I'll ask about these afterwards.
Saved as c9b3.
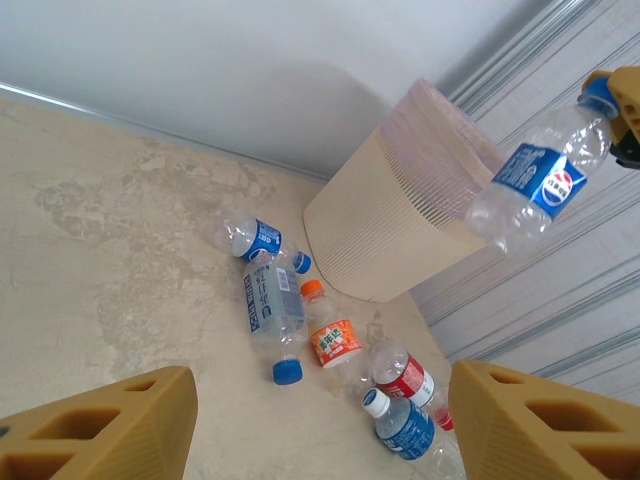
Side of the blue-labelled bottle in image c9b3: right.
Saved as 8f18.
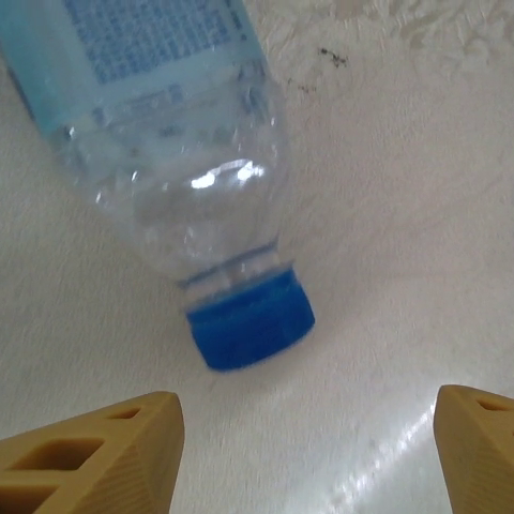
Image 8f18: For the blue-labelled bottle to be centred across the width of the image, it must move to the right.
